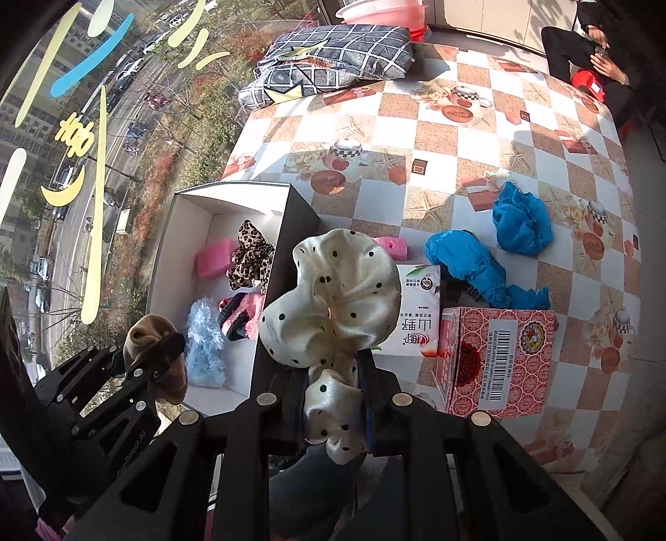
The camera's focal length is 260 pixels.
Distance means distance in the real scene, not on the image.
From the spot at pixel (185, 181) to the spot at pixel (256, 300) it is 56.6 in.
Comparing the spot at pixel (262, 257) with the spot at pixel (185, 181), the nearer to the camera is the spot at pixel (262, 257).
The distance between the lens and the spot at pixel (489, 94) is 11.8 in.
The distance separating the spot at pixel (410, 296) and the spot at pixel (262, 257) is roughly 7.7 in.
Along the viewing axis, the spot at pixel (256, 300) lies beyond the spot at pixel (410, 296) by 3.3 in.
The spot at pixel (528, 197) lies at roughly 10.1 in from the camera.
